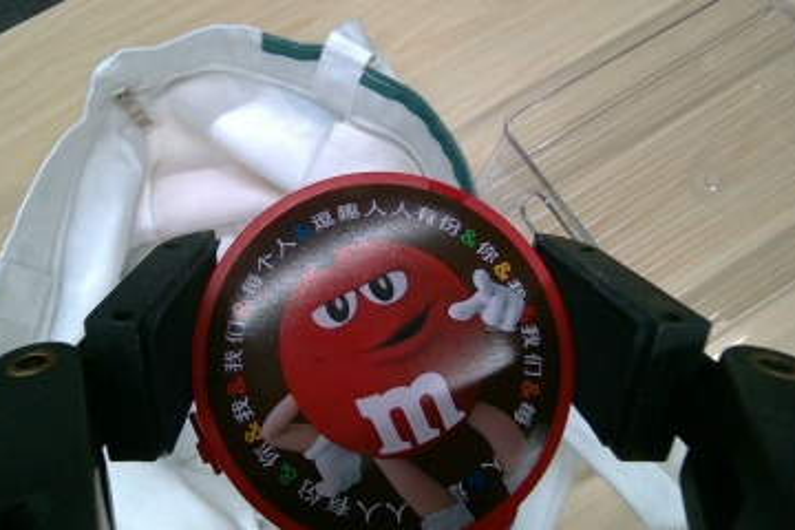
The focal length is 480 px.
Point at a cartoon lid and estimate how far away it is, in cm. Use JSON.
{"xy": [383, 369], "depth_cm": 7.1}
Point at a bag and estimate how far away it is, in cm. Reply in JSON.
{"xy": [237, 113], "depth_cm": 27.3}
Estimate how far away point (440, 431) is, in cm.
7.0
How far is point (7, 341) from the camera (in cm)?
21.7
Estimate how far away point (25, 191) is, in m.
0.32
